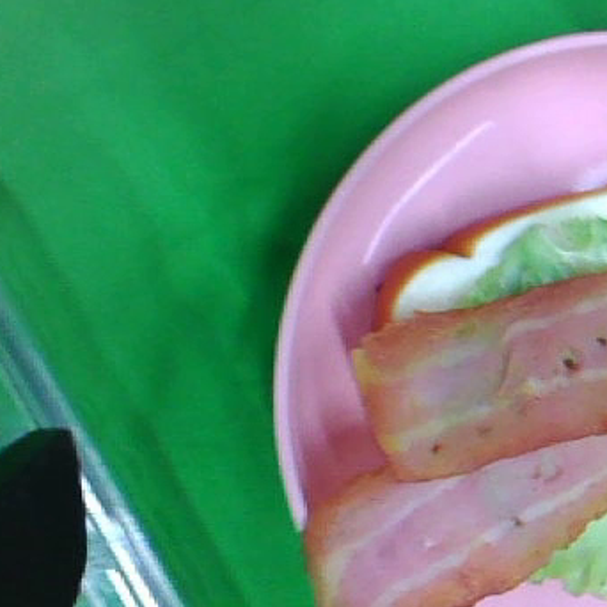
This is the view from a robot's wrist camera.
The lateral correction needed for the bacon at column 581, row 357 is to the right.
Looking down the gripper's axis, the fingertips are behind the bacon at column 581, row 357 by twelve centimetres.
